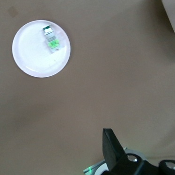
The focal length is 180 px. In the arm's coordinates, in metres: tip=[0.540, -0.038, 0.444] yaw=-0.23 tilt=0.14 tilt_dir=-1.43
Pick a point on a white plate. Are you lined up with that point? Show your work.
White plate: at (37, 60)
Where the gripper would land: (51, 54)
Offset right in the image ≈ -0.047 m
Offset up in the image ≈ -0.020 m
Image right, in the arm's axes = (cos(yaw), sin(yaw)) = (cos(-0.23), sin(-0.23)) = (0.974, -0.228)
Image up, in the arm's axes = (-sin(yaw), cos(yaw)) = (0.228, 0.974)
Move = offset right · image right + offset up · image up = -0.047 · (0.974, -0.228) + (-0.020) · (0.228, 0.974) = (-0.050, -0.009) m
Target = tip + move = (0.540, -0.038) + (-0.050, -0.009) = (0.490, -0.047) m
Length of the move = √((-0.050)² + (-0.009)²) = 0.051 m
Lined up (within 0.02 m)? 0.051 ≥ 0.02, so no
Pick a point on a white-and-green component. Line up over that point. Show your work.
White-and-green component: at (51, 39)
Where the gripper would land: (51, 54)
Offset right in the image ≈ 0.000 m
Offset up in the image ≈ 0.051 m
Image right, in the arm's axes = (cos(yaw), sin(yaw)) = (cos(-0.23), sin(-0.23)) = (0.974, -0.228)
Image up, in the arm's axes = (-sin(yaw), cos(yaw)) = (0.228, 0.974)
Move = offset right · image right + offset up · image up = 0.000 · (0.974, -0.228) + 0.051 · (0.228, 0.974) = (0.012, 0.050) m
Target = tip + move = (0.540, -0.038) + (0.012, 0.050) = (0.552, 0.012) m
Length of the move = √(0.012² + 0.050²) = 0.051 m
Lined up to begin with (within 0.02 m)? 0.051 ≥ 0.02, so no
